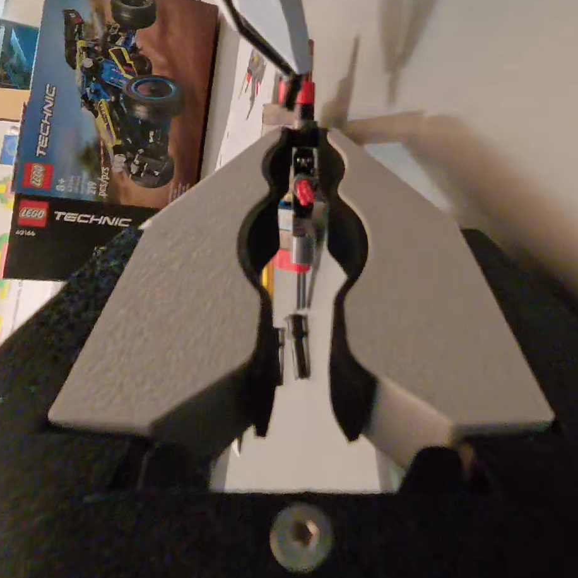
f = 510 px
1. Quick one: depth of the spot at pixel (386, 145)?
~0.155 metres.
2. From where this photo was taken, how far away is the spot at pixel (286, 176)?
~0.124 metres.
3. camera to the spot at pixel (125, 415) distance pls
~0.070 metres.
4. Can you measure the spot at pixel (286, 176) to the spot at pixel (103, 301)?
~0.058 metres.
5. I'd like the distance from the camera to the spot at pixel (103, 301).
~0.084 metres.
